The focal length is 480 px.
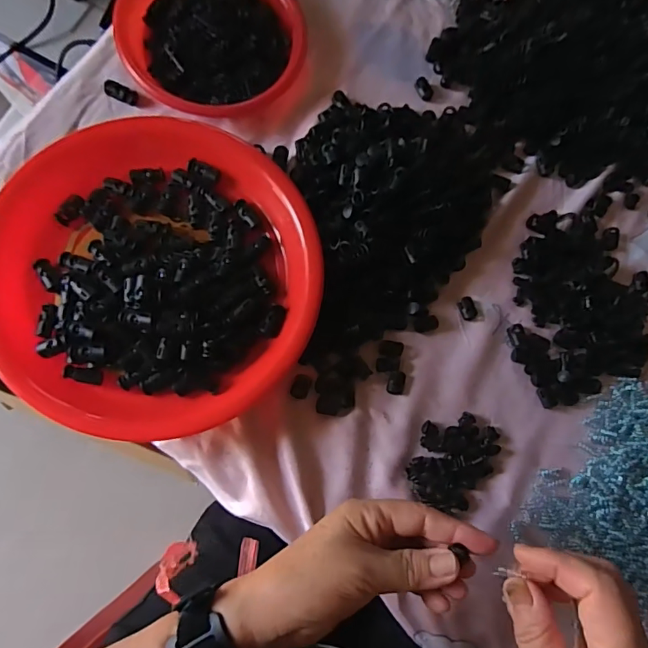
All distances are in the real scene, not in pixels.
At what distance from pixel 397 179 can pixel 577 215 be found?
7.44 inches

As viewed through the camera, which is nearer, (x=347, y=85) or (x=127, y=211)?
(x=127, y=211)

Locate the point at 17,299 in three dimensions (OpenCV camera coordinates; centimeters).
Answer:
(-23.4, -1.5, 38.3)

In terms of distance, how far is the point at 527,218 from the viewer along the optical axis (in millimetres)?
462

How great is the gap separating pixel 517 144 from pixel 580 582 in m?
0.400

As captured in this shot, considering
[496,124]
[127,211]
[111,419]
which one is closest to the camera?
[111,419]

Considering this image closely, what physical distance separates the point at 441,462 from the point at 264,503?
15.0 cm

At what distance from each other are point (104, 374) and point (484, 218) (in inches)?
13.89

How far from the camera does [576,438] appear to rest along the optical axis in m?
0.409

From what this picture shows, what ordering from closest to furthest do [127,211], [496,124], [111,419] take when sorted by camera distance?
[111,419] → [127,211] → [496,124]

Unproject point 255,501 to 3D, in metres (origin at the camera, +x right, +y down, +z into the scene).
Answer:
(-0.055, 0.146, 0.374)

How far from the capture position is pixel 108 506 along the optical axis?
0.786 m

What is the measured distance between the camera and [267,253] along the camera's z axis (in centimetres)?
41.4

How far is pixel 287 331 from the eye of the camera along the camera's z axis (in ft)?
1.255

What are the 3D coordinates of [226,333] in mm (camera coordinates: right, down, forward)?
(-75, 10, 379)

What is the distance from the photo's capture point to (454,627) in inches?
14.05

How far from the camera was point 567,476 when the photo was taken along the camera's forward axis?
0.395 m

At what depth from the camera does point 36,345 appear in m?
0.375

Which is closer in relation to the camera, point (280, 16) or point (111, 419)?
point (111, 419)

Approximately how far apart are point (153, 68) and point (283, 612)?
454 millimetres

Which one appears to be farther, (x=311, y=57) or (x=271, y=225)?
(x=311, y=57)

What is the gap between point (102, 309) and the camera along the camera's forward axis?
14.87 inches

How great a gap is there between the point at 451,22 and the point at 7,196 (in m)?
0.441
